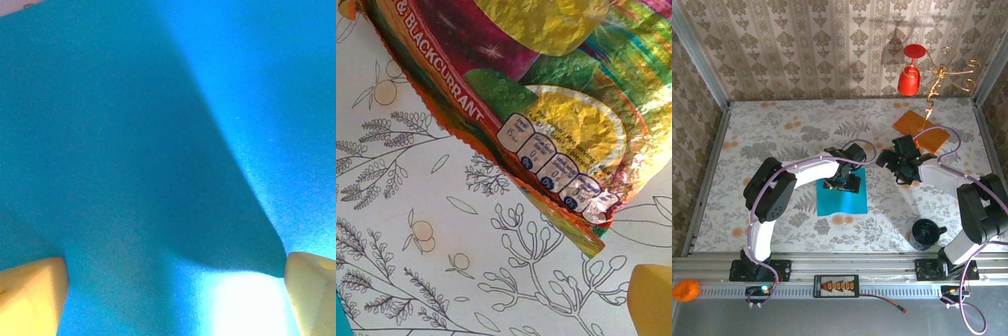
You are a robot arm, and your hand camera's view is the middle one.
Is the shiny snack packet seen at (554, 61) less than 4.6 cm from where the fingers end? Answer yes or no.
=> No
